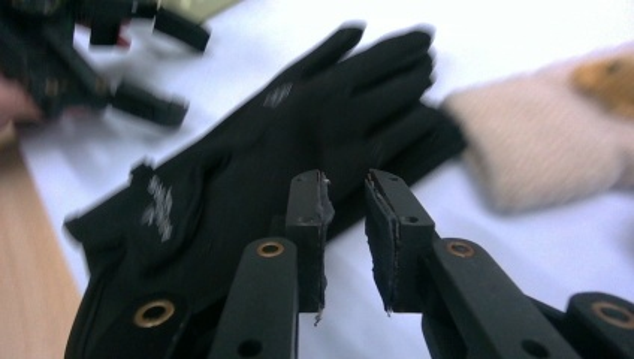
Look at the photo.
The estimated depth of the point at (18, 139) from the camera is 9.6 inches.
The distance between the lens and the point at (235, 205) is 6.5 inches.
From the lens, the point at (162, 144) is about 8.4 inches away.
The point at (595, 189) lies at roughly 5.7 inches from the camera.
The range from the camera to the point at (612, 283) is 5.0 inches.
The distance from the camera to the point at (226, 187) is 6.8 inches.
